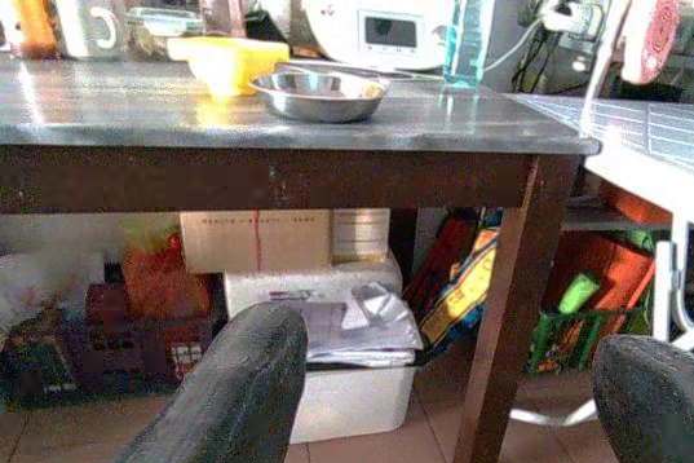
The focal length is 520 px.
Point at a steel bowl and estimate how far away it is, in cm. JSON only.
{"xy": [291, 97], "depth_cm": 54.0}
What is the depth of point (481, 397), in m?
0.886
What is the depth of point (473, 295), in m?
1.090
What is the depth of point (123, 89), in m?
0.625
